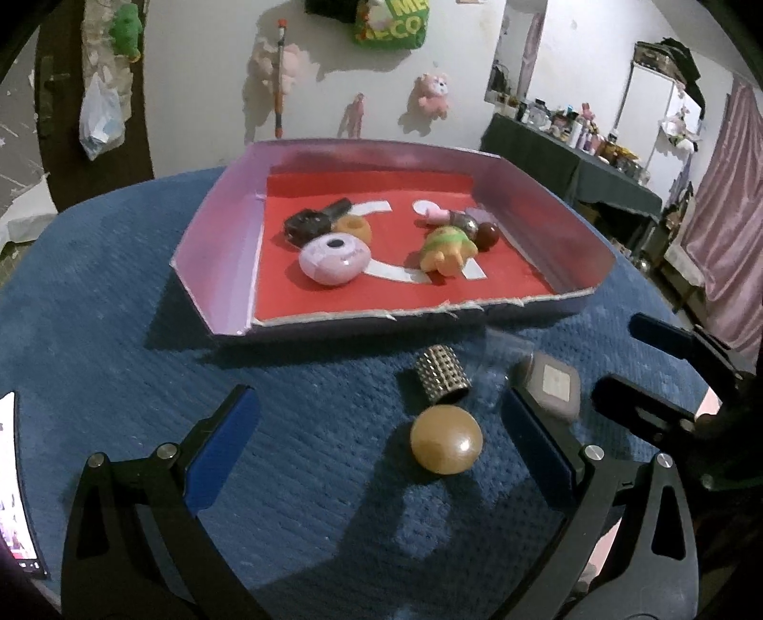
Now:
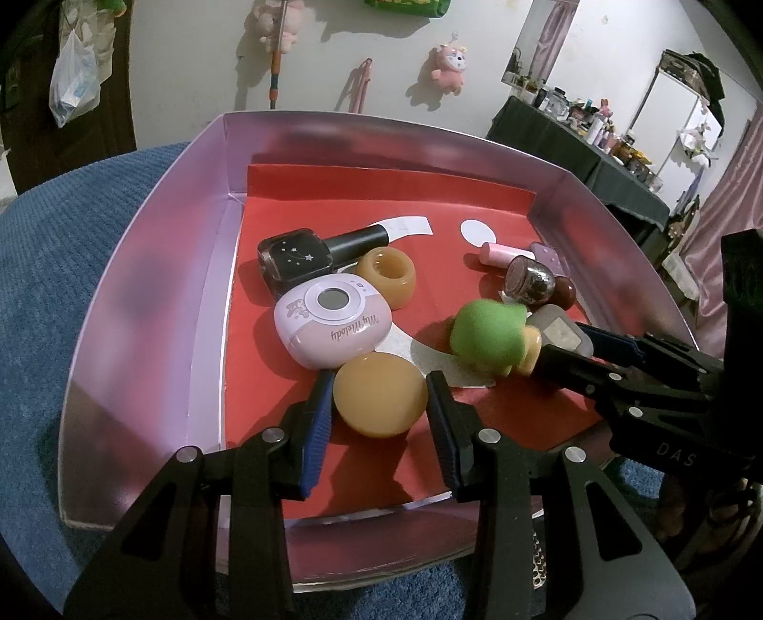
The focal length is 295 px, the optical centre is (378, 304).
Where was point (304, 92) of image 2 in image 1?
[305, 129]
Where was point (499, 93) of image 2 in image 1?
[483, 112]
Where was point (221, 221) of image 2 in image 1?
[253, 209]
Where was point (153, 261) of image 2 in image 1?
[223, 209]
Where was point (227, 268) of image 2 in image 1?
[259, 232]
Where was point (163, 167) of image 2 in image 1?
[204, 183]
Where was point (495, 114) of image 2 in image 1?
[483, 133]
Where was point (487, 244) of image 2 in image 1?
[428, 210]
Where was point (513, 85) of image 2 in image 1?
[496, 103]
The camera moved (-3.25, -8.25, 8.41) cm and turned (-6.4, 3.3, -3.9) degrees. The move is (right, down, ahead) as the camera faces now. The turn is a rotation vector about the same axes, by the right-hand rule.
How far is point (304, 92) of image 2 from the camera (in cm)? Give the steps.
Same point in image 1: (305, 129)
Lens distortion: too large to triangulate
Depth by eye ≈ 98.6 cm
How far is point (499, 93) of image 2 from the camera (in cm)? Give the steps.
Same point in image 1: (483, 112)
Lens distortion: too large to triangulate
Depth by eye ≈ 114.5 cm
